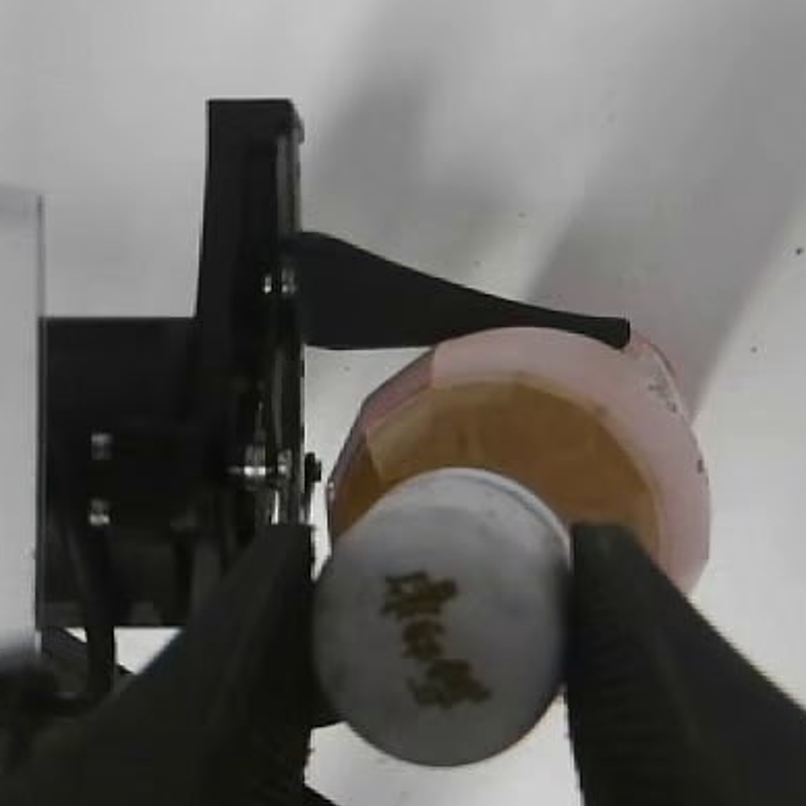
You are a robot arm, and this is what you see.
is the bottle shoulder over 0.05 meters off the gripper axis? no
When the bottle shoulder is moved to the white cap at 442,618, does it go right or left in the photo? left
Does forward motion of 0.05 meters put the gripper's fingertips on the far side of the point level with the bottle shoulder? yes
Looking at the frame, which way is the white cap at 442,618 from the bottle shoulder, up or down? down
